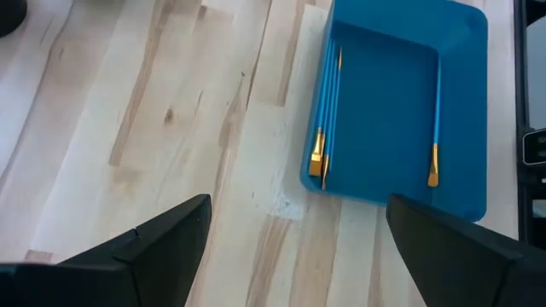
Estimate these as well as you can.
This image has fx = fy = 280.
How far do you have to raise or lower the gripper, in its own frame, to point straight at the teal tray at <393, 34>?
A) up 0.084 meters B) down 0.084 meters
A)
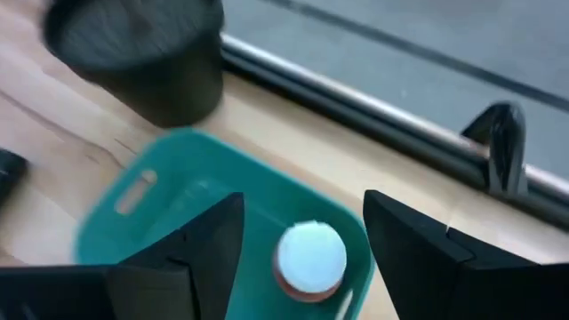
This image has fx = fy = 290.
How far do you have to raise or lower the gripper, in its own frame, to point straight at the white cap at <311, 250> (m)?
Down 0.018 meters.
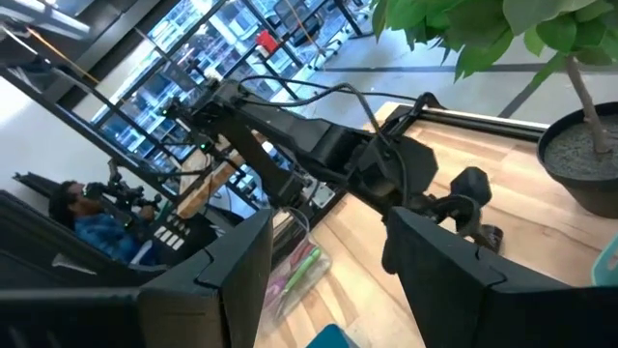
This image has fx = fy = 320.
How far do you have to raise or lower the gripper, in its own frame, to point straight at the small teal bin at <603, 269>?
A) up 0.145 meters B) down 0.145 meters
B)
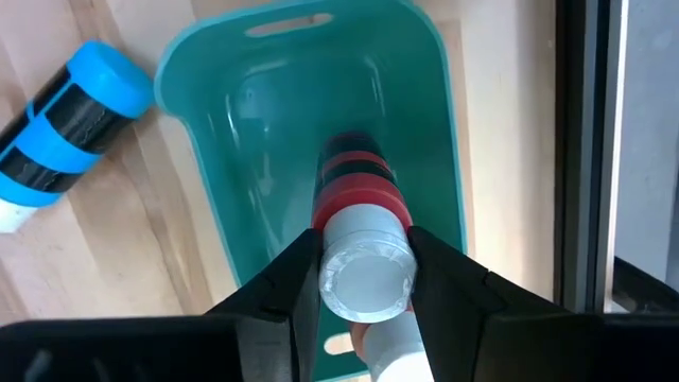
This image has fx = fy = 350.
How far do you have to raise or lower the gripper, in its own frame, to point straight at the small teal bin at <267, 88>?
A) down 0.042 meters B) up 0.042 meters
B)
